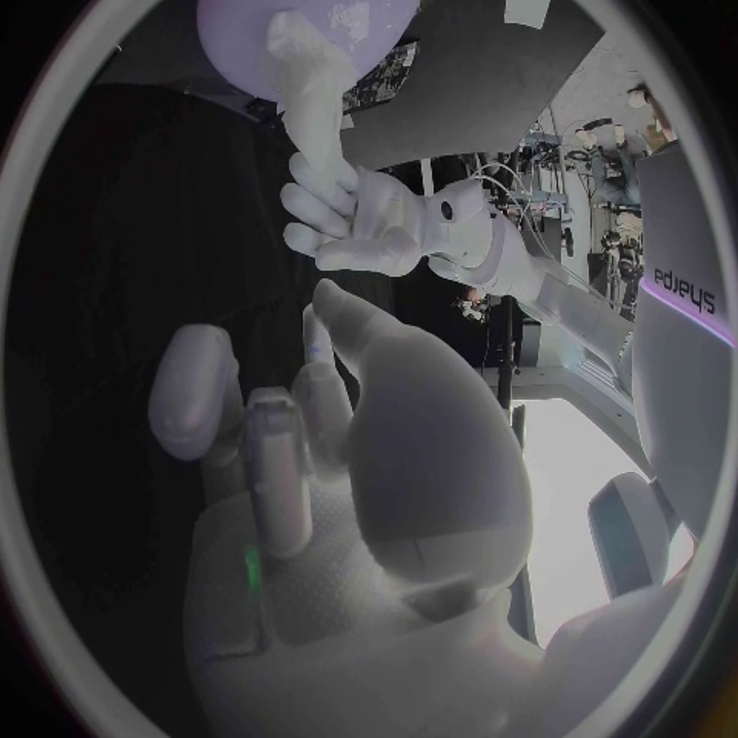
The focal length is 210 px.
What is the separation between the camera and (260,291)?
2.098 feet

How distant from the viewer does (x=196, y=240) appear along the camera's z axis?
1.267 ft

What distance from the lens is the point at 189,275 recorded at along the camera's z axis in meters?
0.390

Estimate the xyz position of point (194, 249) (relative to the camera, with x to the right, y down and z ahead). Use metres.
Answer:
(-0.432, -0.242, 0.388)

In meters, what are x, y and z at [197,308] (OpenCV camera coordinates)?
(-0.432, -0.125, 0.425)

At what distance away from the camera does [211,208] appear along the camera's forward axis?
40.5cm

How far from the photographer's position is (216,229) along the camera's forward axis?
1.432ft

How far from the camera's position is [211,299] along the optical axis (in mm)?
462

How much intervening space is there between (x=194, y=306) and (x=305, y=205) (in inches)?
18.34

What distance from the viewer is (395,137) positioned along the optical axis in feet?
1.358

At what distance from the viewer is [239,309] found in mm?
561

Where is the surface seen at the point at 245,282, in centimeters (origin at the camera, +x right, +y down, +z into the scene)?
(-37.6, -21.9, 57.1)

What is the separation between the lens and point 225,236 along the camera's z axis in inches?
18.52
